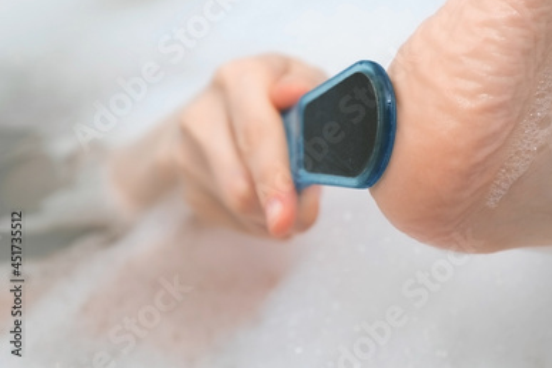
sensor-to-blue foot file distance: 20 inches
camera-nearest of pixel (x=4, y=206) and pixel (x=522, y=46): Pixel (x=522, y=46)
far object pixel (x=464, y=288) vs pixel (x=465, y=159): Pixel (x=464, y=288)
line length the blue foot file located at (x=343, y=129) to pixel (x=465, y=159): 2 inches
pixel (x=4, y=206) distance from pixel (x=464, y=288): 9 inches
